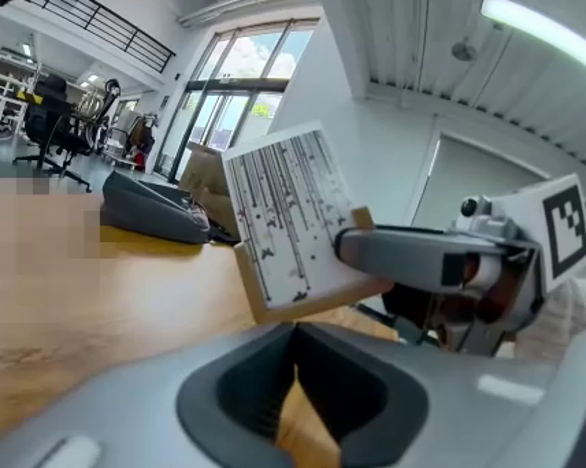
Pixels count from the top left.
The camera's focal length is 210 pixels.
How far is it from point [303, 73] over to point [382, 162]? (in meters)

1.962 m

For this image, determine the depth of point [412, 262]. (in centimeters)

11.0 cm

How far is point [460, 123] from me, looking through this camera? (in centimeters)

201.1 cm

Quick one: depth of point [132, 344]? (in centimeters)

19.2 cm

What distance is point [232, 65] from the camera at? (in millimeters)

3640 mm

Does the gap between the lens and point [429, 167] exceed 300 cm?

no

